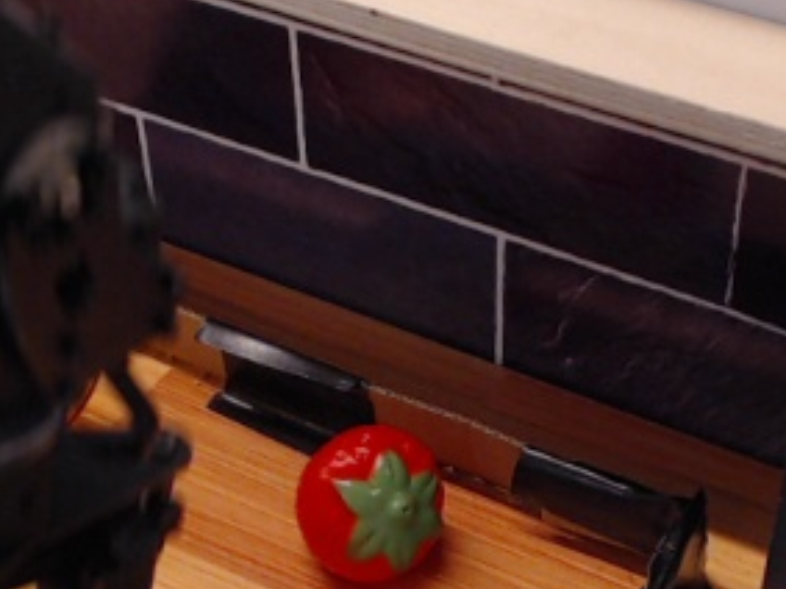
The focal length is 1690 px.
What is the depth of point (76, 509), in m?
0.353
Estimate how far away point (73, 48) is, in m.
0.244
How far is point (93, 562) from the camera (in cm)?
37.3
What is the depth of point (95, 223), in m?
0.269
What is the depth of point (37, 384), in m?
0.299
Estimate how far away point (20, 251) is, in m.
0.257
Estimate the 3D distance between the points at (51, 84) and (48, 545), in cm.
14.5
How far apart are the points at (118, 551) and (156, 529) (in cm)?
1.0
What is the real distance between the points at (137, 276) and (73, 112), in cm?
4.5
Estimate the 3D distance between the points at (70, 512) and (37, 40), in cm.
13.5
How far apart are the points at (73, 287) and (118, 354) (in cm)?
1.7
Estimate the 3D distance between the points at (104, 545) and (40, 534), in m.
0.026
